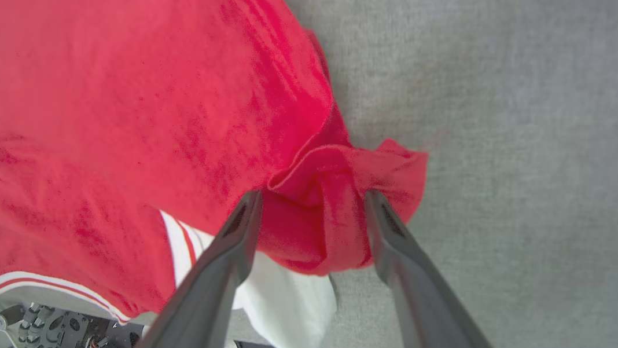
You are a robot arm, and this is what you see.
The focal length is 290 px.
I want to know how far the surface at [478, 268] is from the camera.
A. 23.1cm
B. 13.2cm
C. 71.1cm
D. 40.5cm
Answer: B. 13.2cm
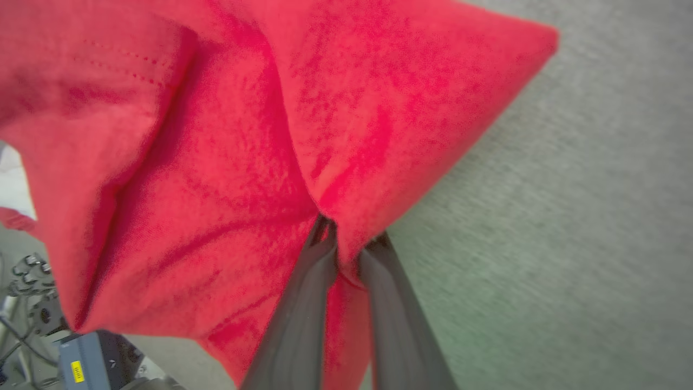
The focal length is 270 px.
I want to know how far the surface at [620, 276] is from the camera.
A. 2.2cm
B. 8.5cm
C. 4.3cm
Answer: B. 8.5cm
